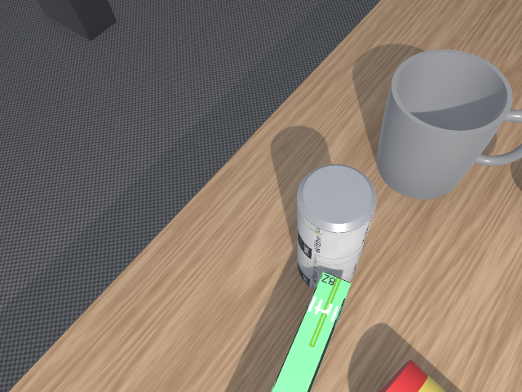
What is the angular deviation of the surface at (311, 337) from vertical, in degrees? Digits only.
90
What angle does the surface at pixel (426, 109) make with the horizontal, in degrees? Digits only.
87
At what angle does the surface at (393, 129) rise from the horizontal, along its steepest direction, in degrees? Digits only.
89
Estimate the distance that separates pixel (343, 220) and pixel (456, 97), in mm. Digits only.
221
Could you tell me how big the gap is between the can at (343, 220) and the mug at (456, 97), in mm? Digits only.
78
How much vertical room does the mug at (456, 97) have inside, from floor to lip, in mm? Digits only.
105
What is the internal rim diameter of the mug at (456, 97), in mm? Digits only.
87
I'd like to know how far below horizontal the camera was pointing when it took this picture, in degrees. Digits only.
59
